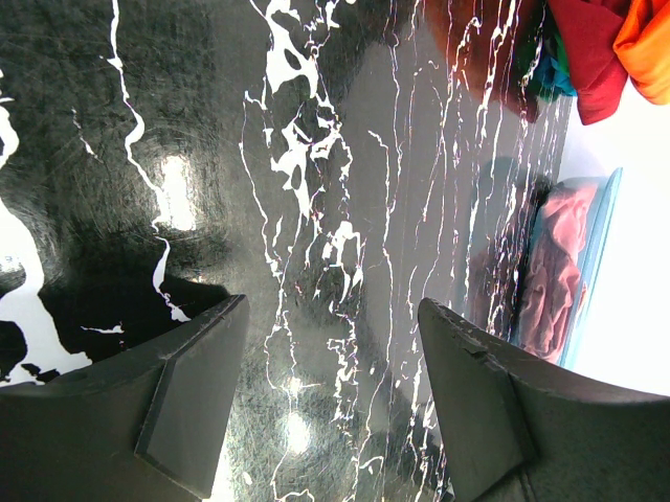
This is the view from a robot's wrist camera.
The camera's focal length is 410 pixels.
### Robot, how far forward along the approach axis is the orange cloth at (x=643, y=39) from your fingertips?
29.2 cm

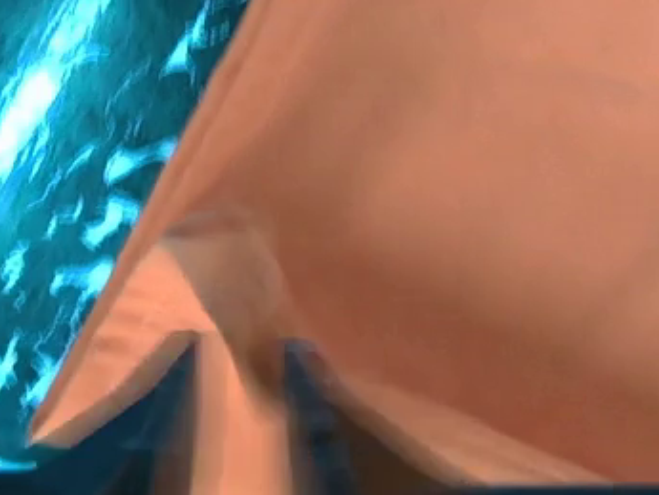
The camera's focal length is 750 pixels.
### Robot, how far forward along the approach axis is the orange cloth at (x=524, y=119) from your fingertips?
7.4 cm

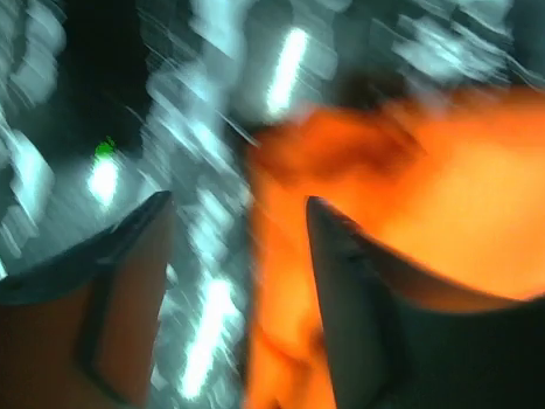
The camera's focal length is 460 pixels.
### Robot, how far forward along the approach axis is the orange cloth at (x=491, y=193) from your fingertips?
2.3 cm

